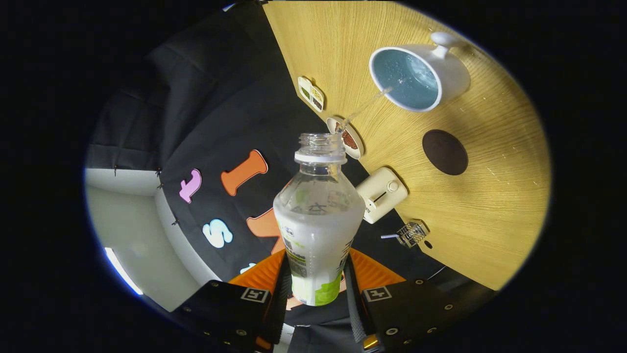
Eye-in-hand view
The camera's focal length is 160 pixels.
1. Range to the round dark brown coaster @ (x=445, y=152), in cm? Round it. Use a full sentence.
From where the picture was taken, the round dark brown coaster @ (x=445, y=152) is about 21 centimeters away.
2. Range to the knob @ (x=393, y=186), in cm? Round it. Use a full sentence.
From where the picture was taken, the knob @ (x=393, y=186) is about 41 centimeters away.
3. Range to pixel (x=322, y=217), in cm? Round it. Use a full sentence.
From where the picture was taken, pixel (x=322, y=217) is about 8 centimeters away.
